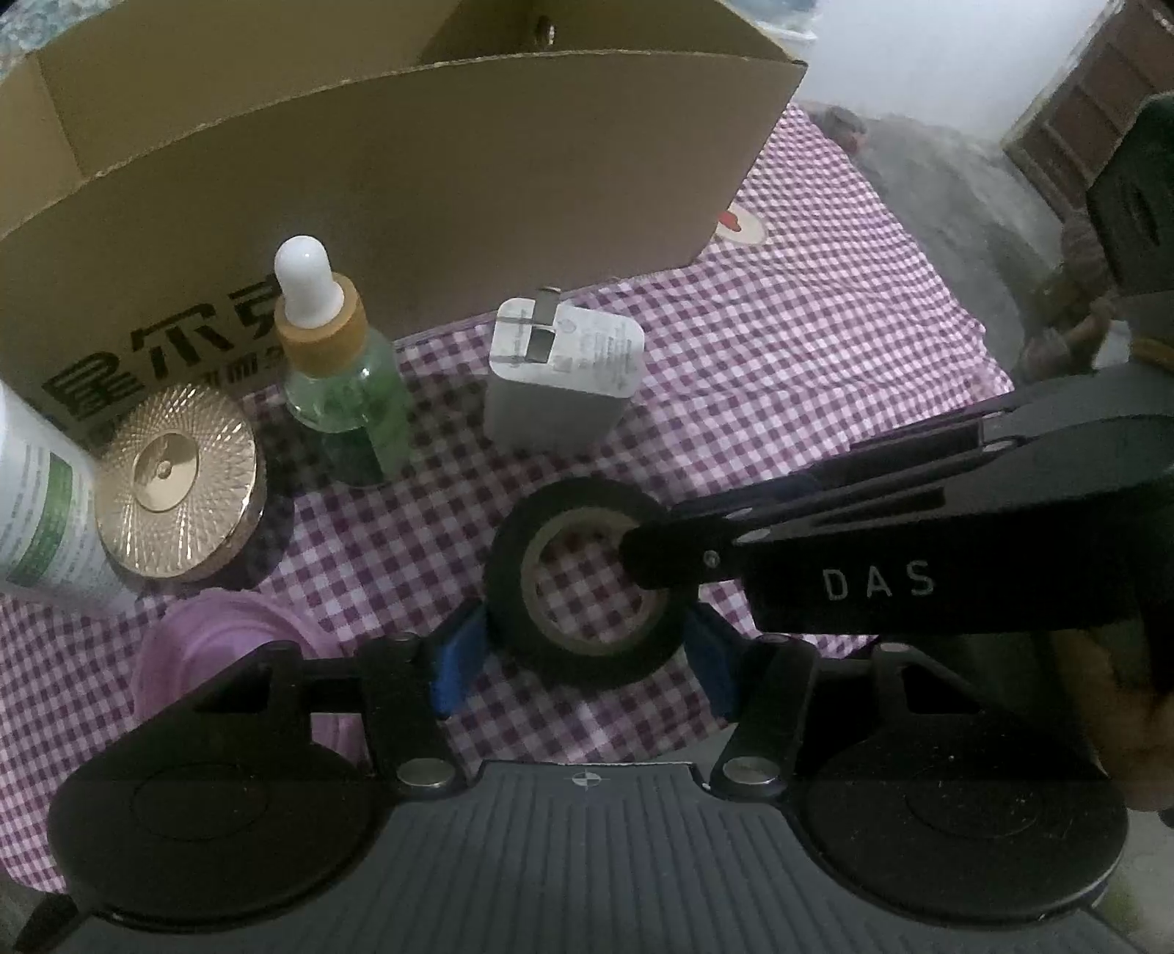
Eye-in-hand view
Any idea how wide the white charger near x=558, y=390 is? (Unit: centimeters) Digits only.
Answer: 4.2
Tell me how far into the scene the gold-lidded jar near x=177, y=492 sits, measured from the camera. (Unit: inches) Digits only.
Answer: 4.4
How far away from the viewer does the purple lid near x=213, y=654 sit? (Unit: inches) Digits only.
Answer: 5.2
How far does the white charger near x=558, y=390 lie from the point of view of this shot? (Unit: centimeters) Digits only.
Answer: 14.3
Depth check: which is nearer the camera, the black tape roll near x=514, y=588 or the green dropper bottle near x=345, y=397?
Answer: green dropper bottle
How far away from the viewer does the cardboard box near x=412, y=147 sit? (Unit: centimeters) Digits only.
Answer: 11.0
